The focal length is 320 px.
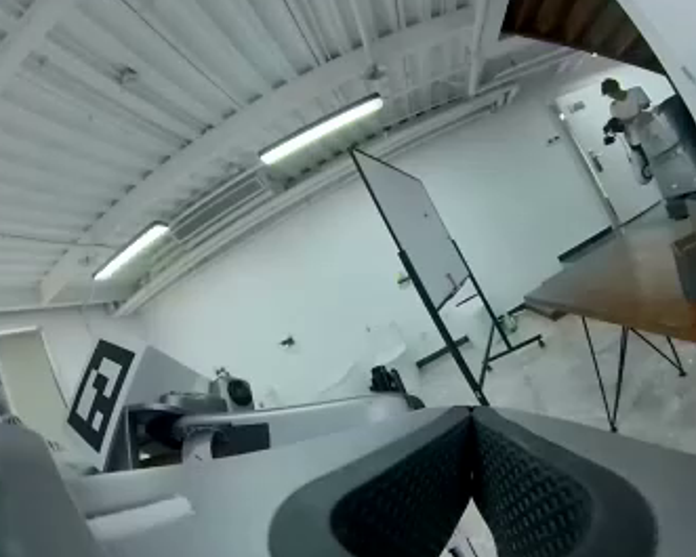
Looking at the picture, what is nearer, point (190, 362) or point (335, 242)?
point (335, 242)

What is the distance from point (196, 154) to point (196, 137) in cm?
15.8

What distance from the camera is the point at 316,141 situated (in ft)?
11.824

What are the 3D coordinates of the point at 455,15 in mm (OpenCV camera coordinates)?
(723, -2224, 2062)

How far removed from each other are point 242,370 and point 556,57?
5623 mm

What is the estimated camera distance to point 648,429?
807 millimetres

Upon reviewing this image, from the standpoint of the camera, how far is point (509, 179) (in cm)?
344.8

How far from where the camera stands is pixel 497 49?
234.4 cm

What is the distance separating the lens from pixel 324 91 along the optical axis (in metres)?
2.455

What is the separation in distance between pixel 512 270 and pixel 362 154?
8.874 feet

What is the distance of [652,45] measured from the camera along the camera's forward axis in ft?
2.646

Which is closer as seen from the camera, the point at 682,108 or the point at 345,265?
the point at 682,108

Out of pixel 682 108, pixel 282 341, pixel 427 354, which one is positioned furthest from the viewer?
pixel 282 341

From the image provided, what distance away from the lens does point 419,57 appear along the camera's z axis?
8.480 feet

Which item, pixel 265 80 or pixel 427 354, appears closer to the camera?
pixel 265 80

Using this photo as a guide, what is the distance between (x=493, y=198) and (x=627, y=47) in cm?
231.9

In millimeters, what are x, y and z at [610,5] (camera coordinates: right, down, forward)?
(2011, -2389, 1469)

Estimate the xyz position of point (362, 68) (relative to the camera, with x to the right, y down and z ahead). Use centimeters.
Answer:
(1.3, -169.2, 233.3)

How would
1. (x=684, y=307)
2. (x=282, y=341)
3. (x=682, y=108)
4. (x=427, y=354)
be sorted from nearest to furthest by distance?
1. (x=684, y=307)
2. (x=682, y=108)
3. (x=427, y=354)
4. (x=282, y=341)

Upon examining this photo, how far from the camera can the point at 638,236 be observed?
2.920 feet

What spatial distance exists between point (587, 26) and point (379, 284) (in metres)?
3.679

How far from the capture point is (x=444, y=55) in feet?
8.579

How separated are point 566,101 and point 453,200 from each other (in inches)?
86.85
